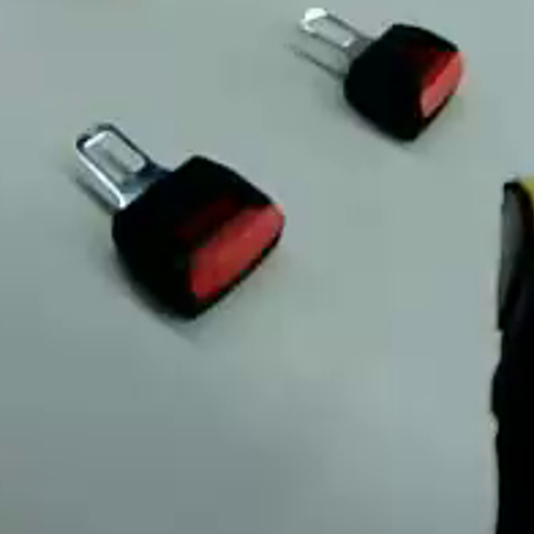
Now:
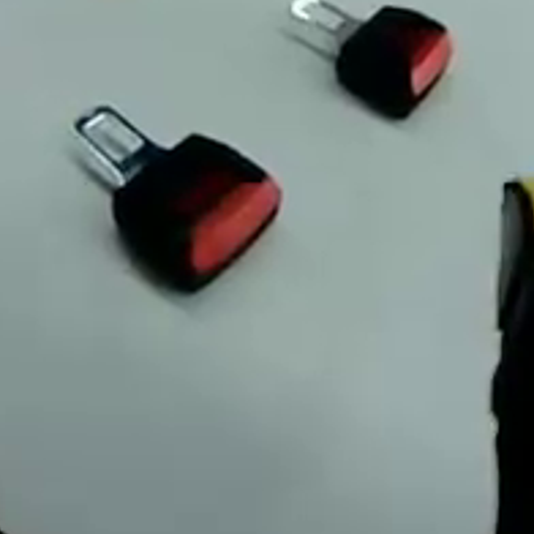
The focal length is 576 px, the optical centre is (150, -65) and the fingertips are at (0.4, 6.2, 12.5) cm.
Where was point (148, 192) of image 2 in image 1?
[149, 215]
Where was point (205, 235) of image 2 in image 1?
[206, 262]
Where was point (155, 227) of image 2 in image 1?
[155, 253]
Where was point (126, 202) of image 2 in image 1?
[126, 225]
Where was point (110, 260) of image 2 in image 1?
[109, 283]
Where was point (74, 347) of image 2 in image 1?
[71, 370]
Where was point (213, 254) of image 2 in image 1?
[214, 280]
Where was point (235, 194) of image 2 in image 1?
[237, 220]
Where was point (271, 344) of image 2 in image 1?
[273, 365]
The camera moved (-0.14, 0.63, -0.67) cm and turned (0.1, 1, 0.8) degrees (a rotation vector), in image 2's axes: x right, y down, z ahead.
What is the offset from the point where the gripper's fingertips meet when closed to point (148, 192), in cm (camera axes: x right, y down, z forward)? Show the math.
Match in image 1: (149, 215)
Lens distortion: too large to triangulate
Depth ~ 18.6 cm
Right of the camera ~ -0.1 cm
Down from the camera ~ 8.9 cm
From the fingertips = (right, down, depth) - fingertips = (-0.1, 8.9, 18.6) - (0.4, 6.2, 12.5) = (-0.5, 2.7, 6.1) cm
Between the fingers? no
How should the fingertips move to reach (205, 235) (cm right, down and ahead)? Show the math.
Match in image 1: (206, 262)
Lens distortion: too large to triangulate
Depth ~ 17.1 cm
Right of the camera ~ 1.8 cm
Down from the camera ~ 9.9 cm
From the fingertips = (right, down, depth) - fingertips = (1.8, 9.9, 17.1) - (0.4, 6.2, 12.5) = (1.4, 3.7, 4.6) cm
Between the fingers? no
